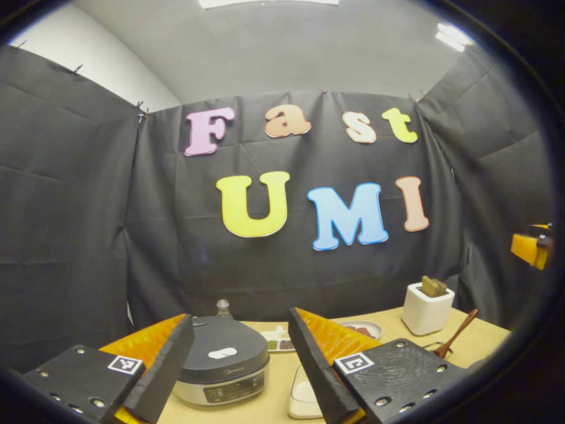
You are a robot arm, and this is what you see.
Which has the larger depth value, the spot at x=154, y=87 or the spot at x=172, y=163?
the spot at x=154, y=87
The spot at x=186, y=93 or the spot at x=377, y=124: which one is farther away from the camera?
the spot at x=186, y=93
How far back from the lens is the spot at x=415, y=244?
0.941 meters
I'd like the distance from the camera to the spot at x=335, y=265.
0.929 meters
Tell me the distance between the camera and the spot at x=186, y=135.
1.052 meters
